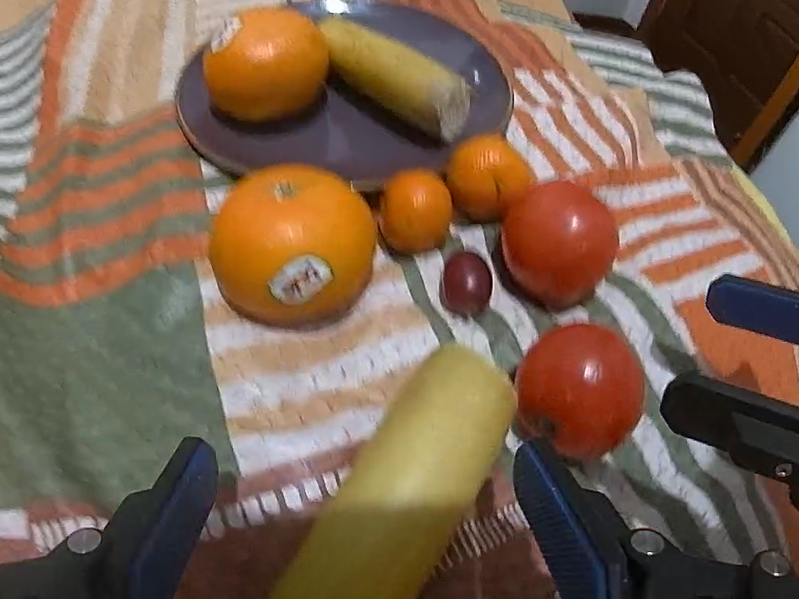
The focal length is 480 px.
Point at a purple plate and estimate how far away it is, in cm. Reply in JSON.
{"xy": [336, 143], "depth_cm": 24.0}
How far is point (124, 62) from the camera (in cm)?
25.7
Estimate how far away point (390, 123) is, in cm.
24.9
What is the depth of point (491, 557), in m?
0.133
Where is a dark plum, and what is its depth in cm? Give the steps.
Pixel: (466, 281)
Edge pixels: (461, 317), (472, 250)
Apparent size = sqrt((472 - 461)^2 + (317 - 250)^2) = 68 px
True size: about 2.7 cm
Distance from the camera = focal length * true size / apparent size = 480 * 2.7 / 68 = 19.1 cm
